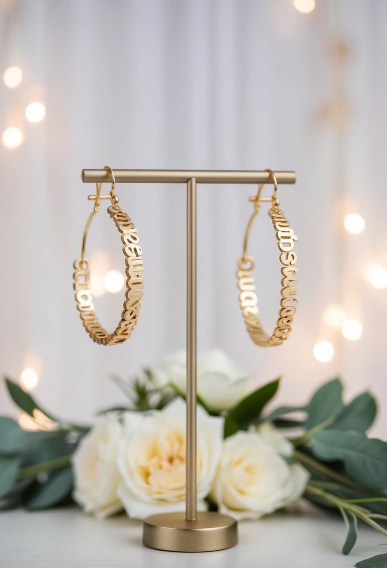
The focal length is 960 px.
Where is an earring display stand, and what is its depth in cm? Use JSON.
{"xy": [189, 521], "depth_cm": 37.8}
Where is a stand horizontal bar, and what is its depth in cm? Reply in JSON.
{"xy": [186, 176], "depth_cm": 38.4}
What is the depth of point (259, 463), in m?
0.418
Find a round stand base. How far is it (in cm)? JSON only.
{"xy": [190, 531], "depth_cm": 36.6}
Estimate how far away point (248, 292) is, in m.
0.422
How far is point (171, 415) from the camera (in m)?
0.421
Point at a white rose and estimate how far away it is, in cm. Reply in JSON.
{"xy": [165, 459], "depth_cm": 41.0}
